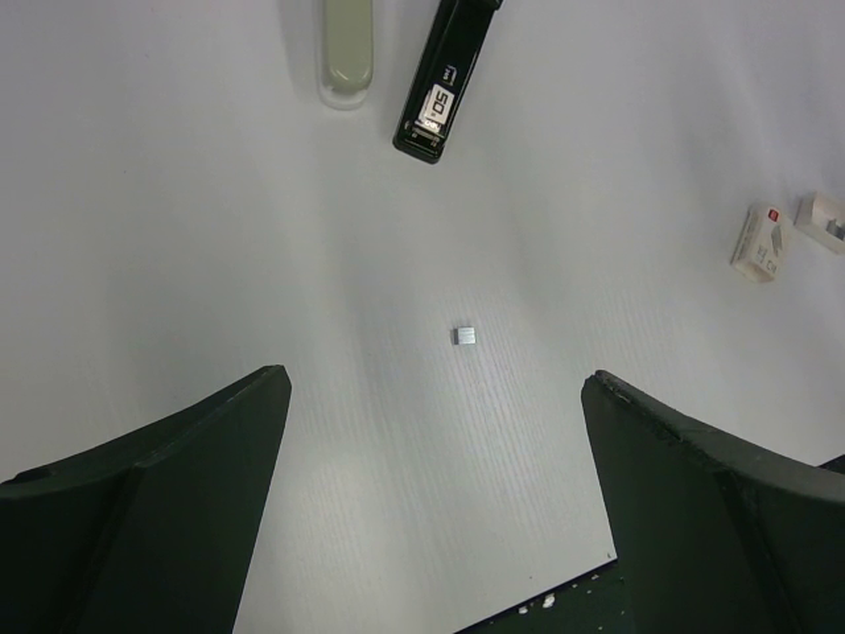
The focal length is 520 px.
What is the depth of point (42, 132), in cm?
27.3
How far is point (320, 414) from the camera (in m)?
0.301
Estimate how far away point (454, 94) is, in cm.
30.0
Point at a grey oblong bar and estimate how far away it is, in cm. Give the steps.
Position in the image: (346, 54)
Opposite edges: (321, 49), (372, 49)
Size in pixels = 372 - 321 = 51 px
Physical size ≈ 2.8 cm
Depth = focal length × physical size / size in pixels = 520 × 2.8 / 51 = 28.5 cm
